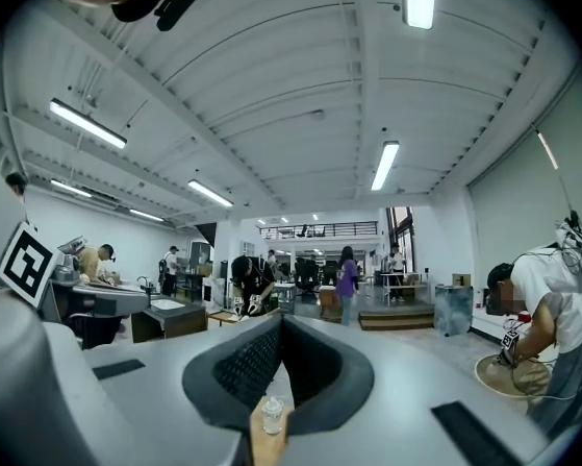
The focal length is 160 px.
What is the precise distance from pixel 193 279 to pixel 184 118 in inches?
166.26

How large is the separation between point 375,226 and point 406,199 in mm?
1574

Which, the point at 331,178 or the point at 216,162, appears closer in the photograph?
the point at 216,162

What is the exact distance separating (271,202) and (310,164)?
1.48m

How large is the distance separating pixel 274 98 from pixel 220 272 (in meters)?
4.19

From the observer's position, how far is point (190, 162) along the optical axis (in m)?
2.20

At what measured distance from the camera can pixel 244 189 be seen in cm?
317.6

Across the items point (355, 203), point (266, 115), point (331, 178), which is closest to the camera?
point (266, 115)

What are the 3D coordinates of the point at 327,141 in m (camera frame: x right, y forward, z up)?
(0.495, 1.932, 1.238)

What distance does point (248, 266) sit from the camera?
4.862ft

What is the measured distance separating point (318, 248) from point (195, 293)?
4036mm

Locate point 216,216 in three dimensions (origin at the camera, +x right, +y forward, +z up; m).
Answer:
(-2.164, 4.246, 0.495)

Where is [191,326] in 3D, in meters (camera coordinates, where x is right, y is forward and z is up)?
(-0.900, 1.125, -0.842)

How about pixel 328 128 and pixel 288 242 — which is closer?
pixel 328 128

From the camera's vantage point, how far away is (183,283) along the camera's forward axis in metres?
4.10

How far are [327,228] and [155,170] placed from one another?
15.199 ft

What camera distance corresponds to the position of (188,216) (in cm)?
431.2

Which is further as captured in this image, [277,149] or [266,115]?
[277,149]

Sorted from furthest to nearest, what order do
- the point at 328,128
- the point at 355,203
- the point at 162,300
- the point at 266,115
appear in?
the point at 355,203 > the point at 328,128 > the point at 266,115 > the point at 162,300

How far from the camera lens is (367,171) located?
251.1 cm

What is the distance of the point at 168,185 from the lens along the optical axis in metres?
2.64

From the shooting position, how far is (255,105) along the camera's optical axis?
4.596ft

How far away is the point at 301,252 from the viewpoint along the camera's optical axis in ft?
16.46
